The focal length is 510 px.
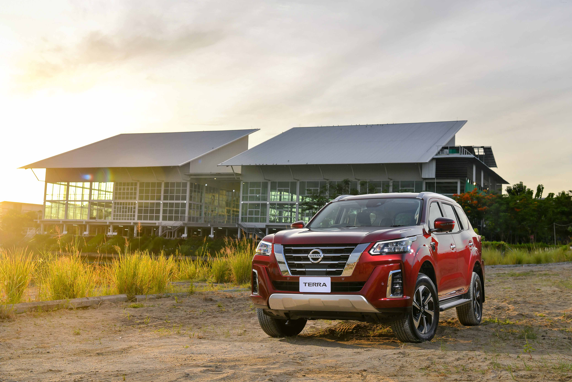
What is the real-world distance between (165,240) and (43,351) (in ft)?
127

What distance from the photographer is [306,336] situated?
7.00m

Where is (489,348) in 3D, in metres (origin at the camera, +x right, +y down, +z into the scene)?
(2.36, 1.82, 5.96)

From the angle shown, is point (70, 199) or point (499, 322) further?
point (70, 199)

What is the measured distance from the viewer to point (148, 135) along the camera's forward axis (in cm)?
6975

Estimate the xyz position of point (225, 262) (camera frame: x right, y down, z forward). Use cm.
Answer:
(-170, 204, 1459)

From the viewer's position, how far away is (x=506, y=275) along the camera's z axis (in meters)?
17.4

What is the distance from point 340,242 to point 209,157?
5495 cm

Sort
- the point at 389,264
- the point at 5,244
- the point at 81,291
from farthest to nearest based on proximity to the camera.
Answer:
the point at 5,244, the point at 81,291, the point at 389,264

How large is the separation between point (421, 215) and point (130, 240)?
35.9 m

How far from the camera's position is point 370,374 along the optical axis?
4.45 meters

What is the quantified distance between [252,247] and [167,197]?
47.3 m

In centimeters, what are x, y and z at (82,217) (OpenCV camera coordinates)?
(-2573, 336, 6481)

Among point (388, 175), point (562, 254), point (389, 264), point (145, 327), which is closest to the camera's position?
point (389, 264)

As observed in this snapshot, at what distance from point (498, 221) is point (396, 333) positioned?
41812mm

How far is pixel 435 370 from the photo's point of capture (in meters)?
4.62

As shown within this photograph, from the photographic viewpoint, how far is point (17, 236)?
51.6m

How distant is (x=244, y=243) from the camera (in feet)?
55.4

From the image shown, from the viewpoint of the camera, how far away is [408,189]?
4778 cm

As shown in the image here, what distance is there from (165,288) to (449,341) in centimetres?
657

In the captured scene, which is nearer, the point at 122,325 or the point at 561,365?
the point at 561,365

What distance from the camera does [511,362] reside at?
16.3 ft

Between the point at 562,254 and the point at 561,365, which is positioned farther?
the point at 562,254
